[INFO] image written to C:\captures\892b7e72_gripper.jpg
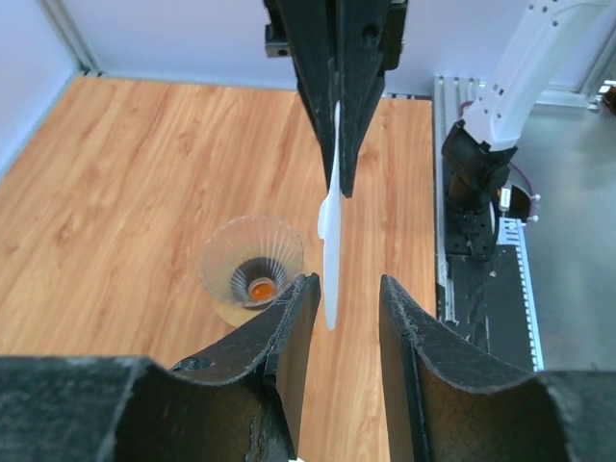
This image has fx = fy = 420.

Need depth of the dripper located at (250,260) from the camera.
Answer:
0.436 m
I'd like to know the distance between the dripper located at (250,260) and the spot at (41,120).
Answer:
0.614 m
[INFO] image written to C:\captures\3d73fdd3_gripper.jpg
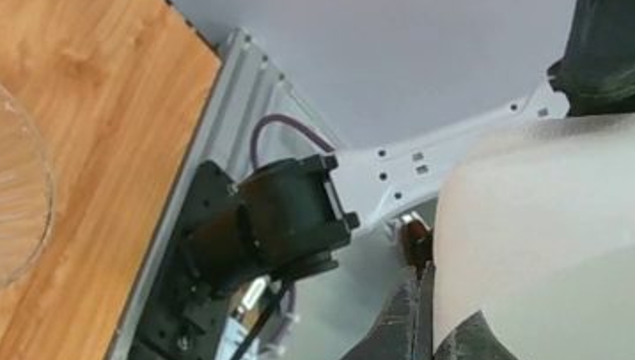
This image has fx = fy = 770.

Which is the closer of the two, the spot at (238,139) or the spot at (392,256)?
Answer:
The spot at (238,139)
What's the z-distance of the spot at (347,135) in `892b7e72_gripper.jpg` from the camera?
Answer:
0.205 m
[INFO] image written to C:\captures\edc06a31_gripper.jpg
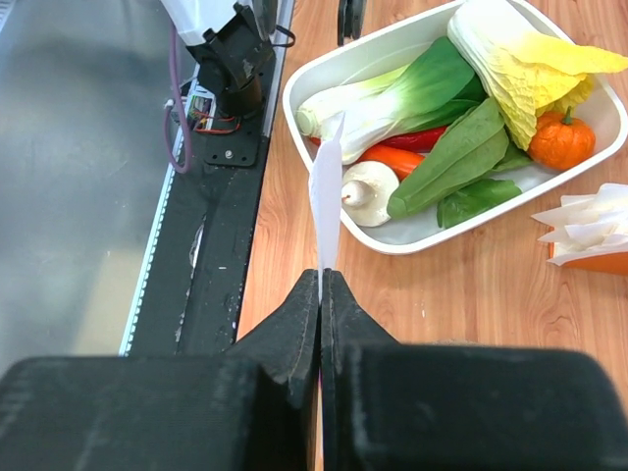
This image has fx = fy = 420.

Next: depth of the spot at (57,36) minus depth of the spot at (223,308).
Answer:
0.173 m
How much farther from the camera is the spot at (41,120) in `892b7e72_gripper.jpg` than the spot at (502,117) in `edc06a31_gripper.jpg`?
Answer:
0.303 m
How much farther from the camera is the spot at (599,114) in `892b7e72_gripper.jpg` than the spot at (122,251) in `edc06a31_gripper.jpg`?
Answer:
0.199 m
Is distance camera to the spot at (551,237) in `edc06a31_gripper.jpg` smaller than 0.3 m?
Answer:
No
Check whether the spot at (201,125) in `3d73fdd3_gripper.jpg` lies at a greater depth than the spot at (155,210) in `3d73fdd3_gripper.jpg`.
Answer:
Yes
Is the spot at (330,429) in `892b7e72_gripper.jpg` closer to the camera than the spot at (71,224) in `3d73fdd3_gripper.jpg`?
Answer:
Yes
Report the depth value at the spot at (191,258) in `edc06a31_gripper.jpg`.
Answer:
0.522 m
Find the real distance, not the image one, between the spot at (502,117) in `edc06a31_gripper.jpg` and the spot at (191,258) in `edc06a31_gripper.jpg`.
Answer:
0.418 m
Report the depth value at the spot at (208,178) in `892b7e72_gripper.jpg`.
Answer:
0.704 m
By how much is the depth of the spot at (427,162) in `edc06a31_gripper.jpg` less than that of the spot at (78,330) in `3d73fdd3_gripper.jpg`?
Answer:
0.089 m
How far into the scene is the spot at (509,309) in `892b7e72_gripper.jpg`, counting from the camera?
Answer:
0.535 m
